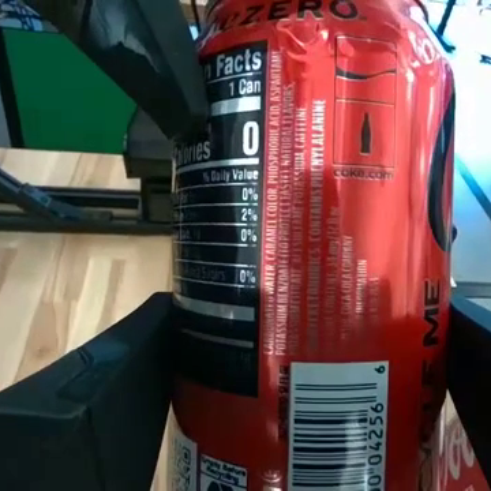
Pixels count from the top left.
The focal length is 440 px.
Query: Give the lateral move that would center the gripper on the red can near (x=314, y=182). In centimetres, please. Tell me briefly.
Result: Close to 0.4 cm left.
